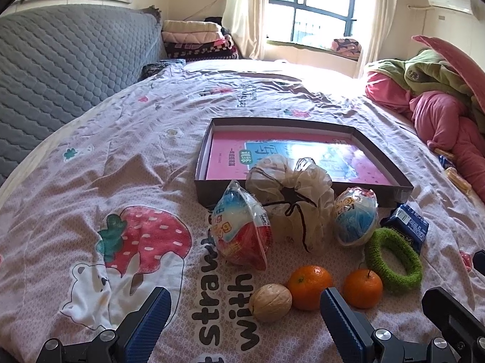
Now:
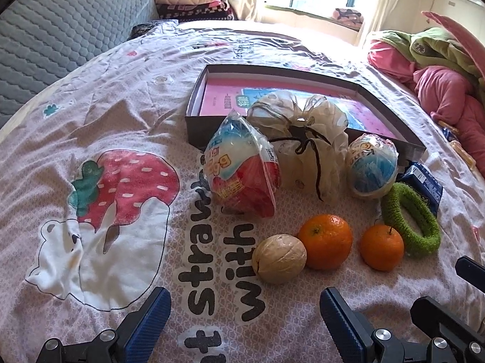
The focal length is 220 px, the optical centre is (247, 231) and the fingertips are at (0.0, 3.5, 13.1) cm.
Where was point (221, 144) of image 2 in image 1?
[223, 213]
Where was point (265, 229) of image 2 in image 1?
[261, 278]
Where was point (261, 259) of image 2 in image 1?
[255, 303]
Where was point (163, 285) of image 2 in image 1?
[179, 322]
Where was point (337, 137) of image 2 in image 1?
[322, 195]
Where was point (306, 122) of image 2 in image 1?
[294, 185]
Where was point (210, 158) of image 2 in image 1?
[215, 223]
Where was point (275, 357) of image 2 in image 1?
out of view
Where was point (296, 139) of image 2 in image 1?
[286, 202]
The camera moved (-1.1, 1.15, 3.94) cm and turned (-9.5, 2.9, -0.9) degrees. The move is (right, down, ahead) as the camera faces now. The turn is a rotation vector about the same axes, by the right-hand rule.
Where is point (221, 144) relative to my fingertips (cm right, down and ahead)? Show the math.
In image 1: (223, 213)
Lens distortion: too large to triangulate
Depth by eye ≈ 13.4 cm
Right of the camera ≈ -1.7 cm
Down from the camera ≈ -5.6 cm
From the fingertips = (right, down, depth) − fingertips = (-1.7, -5.6, 13.4) − (0.0, 3.5, 13.1) = (-1.7, -9.1, 0.3) cm
Would the fingertips close on that exact spot? no
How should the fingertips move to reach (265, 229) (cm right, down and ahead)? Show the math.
In image 1: (261, 278)
Lens distortion: small
Without the rotation = (261, 278) rotated by (9.5, -2.9, 0.9) degrees = (249, 241)
Shift in x = 249 − 265 = -16 px
Pixels from centre = 249 − 247 = 2 px
Depth = (focal length × move right − pixels from centre × move ahead) / shift = (220 × (-1.1) − 2 × 3.94) / (-16) = (-242 − 7.88) / (-16) = -249.88 / (-16) = 15.6 cm
Right of the camera = (x − centre x) × depth / focal length = (265 − 247) × 15.6 / 220 = 1.3 cm
Down from the camera = (y − centre y) × depth / focal length = (229 − 231) × 15.6 / 220 = -0.1 cm
From the fingertips = (right, down, depth) − fingertips = (1.3, -0.1, 15.6) − (0.0, 3.5, 13.1) = (1.3, -3.6, 2.5) cm
Would the fingertips close on that exact spot? no
